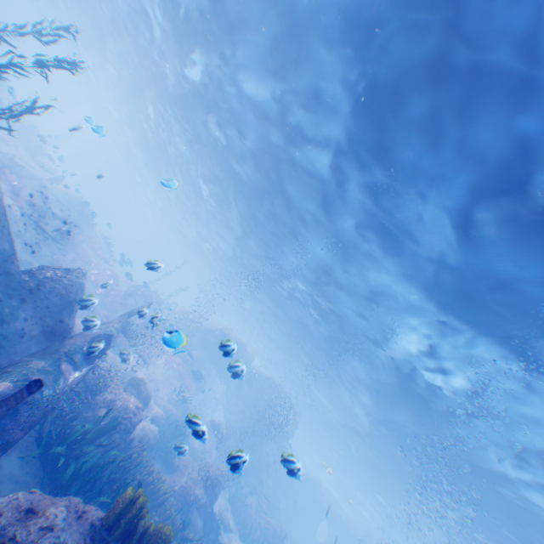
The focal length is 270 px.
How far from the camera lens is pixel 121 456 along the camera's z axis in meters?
8.76

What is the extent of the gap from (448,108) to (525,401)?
10851mm

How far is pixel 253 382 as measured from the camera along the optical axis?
96.9 ft

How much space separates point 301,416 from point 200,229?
112 feet

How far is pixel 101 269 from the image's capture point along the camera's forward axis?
943 inches

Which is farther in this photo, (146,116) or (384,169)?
(146,116)

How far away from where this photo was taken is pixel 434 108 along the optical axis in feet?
25.5

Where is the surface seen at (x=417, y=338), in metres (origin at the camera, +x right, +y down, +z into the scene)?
(7.07, 3.24, 13.20)

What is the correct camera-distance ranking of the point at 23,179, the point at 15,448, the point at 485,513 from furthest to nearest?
the point at 23,179 → the point at 485,513 → the point at 15,448

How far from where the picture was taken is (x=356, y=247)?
13359 mm

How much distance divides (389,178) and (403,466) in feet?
78.3

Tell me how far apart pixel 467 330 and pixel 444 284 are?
2107 mm

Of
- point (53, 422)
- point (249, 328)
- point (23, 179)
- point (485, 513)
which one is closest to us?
point (53, 422)

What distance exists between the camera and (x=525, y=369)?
31.4 feet

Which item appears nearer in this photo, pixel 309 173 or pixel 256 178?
pixel 309 173

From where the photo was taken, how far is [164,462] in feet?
43.9

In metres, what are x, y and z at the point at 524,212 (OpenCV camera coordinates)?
(6.81, -1.61, 7.32)

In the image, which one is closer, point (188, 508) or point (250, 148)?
point (188, 508)

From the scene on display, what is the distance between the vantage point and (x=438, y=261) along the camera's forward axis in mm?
10164

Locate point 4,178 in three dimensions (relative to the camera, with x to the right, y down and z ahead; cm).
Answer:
(-1524, -536, 1551)

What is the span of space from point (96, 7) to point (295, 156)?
2728 cm

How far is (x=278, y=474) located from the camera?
2666cm

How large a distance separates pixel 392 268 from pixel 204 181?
19.4m
